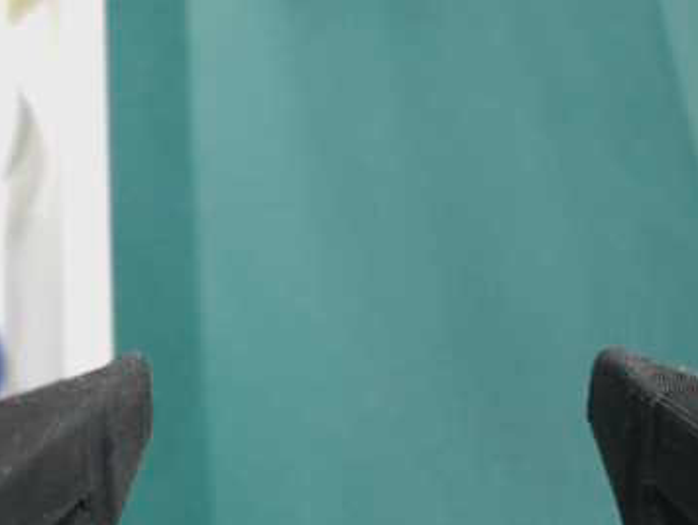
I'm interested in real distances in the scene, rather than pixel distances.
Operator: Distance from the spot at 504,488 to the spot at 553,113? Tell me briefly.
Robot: Approximately 10.8 centimeters.
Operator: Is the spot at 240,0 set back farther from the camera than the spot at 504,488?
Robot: Yes
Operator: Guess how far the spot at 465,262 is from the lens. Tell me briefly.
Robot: Maybe 32.8 centimeters.
